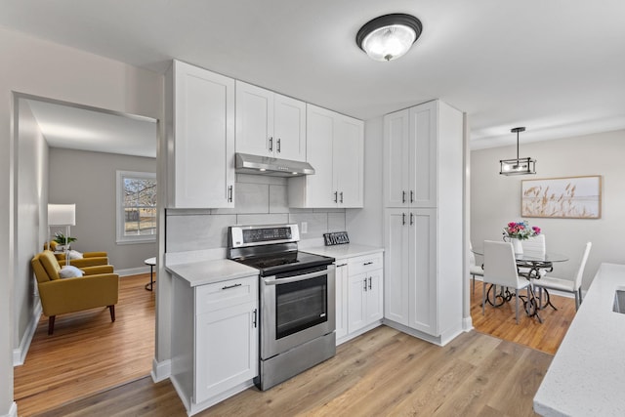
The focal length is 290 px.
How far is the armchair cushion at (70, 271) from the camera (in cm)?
335.7
